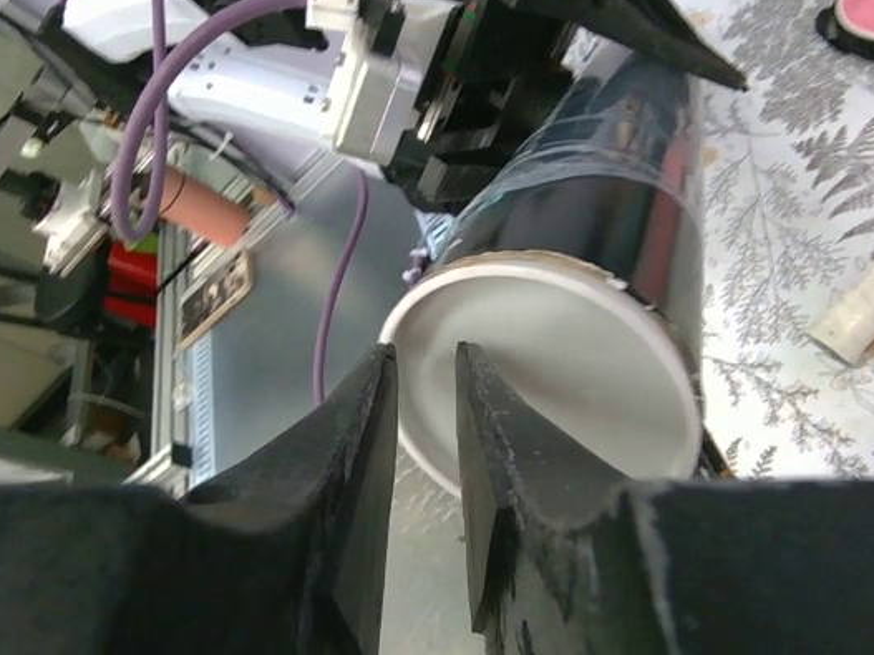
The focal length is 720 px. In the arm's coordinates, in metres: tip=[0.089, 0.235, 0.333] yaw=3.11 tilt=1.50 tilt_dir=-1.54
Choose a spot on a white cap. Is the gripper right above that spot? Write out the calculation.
White cap: at (551, 375)
Spot straight below the gripper: (425, 353)
Error right in the picture: about 0.022 m
Error up in the picture: about -0.007 m
Picture right, in the arm's axes = (cos(yaw), sin(yaw)) = (cos(3.11), sin(3.11)) = (-1.000, 0.032)
Picture up, in the arm's axes = (-sin(yaw), cos(yaw)) = (-0.032, -1.000)
Move = error right * picture right + error up * picture up = 0.022 * (-1.000, 0.032) + (-0.007) * (-0.032, -1.000) = (-0.022, 0.008) m
Target = tip + move = (0.089, 0.235) + (-0.022, 0.008) = (0.067, 0.243) m
Length of the move = sqrt((-0.022)^2 + 0.008^2) = 0.023 m
Lined up (within 0.02 m)? 0.023 >= 0.02, so no
